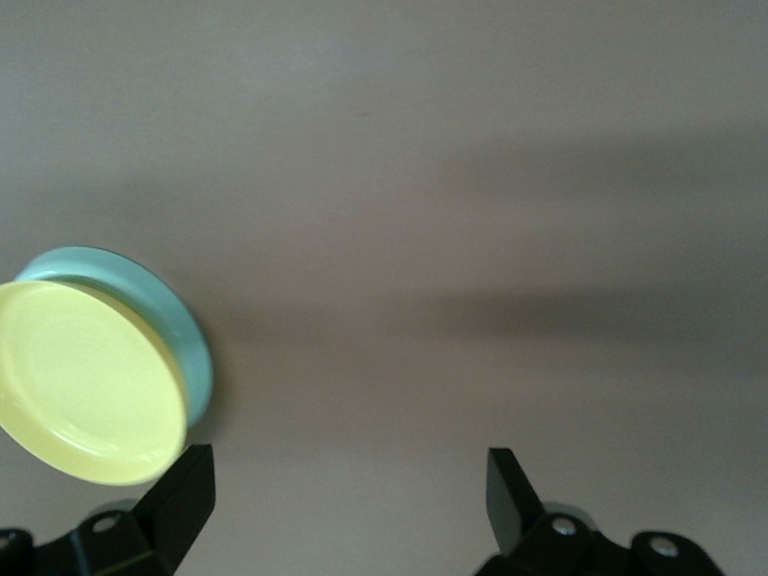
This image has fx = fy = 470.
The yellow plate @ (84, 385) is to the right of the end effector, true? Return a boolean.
false
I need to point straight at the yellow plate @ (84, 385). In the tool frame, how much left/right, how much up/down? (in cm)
23.1 left, 4.1 down
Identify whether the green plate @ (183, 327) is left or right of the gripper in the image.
left
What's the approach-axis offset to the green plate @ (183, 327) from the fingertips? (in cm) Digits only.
19.0
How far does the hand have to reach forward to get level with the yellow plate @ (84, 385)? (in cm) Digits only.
20.6
